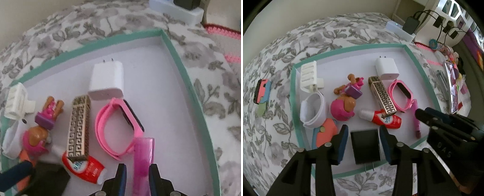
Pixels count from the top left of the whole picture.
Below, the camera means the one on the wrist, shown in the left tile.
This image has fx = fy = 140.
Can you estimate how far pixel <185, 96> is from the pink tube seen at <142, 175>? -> 10.8 cm.
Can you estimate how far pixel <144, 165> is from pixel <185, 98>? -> 9.7 cm.
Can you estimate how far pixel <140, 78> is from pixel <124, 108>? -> 5.8 cm.
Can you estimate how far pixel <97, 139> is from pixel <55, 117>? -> 6.6 cm.
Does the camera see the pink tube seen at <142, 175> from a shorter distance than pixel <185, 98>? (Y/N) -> Y.
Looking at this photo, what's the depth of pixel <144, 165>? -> 11.9 cm.
